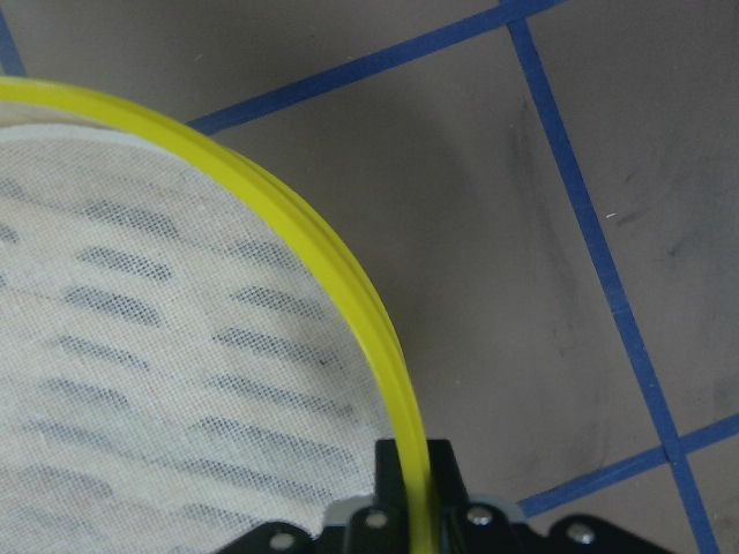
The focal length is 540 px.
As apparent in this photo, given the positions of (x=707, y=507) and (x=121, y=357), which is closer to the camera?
(x=121, y=357)

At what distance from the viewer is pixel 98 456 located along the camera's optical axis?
185 millimetres

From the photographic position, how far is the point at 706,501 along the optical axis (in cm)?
27.6

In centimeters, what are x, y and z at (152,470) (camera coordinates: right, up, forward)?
(-7.5, -6.7, 18.5)

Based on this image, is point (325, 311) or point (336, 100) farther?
point (336, 100)

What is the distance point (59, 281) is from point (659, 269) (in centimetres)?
26.8

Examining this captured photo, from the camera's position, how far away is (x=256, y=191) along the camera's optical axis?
0.13 metres

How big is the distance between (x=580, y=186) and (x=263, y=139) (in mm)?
161

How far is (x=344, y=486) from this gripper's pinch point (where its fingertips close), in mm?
28

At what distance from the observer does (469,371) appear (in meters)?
0.27

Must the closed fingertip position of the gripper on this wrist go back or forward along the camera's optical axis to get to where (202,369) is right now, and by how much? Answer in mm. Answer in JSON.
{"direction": "forward", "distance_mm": 20}

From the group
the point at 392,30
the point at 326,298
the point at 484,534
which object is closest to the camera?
the point at 484,534

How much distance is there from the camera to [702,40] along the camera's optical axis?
27.2 cm

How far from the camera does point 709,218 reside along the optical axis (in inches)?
10.77

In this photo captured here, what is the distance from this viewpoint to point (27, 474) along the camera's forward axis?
18.5 cm

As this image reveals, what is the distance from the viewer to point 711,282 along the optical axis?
27.4cm

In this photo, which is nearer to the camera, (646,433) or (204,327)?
(204,327)

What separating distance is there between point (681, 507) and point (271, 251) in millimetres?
254

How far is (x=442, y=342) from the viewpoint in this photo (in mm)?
271

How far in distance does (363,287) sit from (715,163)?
0.766 ft

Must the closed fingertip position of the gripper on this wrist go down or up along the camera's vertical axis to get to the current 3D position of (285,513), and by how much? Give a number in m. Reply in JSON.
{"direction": "down", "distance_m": 0.022}

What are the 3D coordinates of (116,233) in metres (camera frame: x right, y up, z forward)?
(-0.083, 0.014, 0.173)

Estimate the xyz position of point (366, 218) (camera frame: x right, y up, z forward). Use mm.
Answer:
(-3, 29, 269)

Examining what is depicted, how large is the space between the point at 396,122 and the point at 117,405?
178 millimetres

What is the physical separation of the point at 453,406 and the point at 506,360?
0.117ft

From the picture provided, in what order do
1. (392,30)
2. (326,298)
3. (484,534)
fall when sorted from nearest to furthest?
(484,534)
(326,298)
(392,30)

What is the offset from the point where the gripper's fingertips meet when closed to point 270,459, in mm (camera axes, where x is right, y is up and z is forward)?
(-46, -4, 19)
